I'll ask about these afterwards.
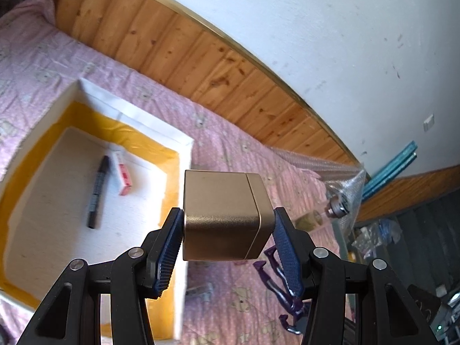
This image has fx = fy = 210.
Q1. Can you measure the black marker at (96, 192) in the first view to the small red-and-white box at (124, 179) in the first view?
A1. Approximately 54 millimetres.

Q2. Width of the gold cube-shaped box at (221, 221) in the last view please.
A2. My estimate is 50 millimetres.

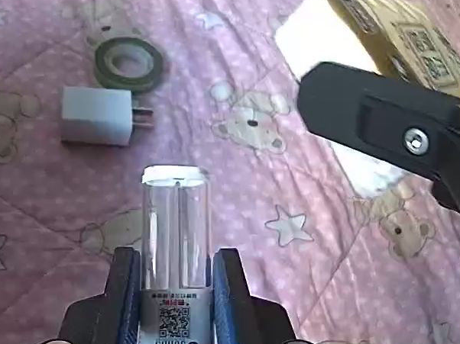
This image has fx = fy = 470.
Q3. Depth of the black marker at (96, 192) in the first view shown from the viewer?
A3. 288 millimetres from the camera.

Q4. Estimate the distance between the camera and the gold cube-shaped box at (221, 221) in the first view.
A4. I'd estimate 106 millimetres.

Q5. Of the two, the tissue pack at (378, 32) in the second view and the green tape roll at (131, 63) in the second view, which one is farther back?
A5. The green tape roll, by depth.

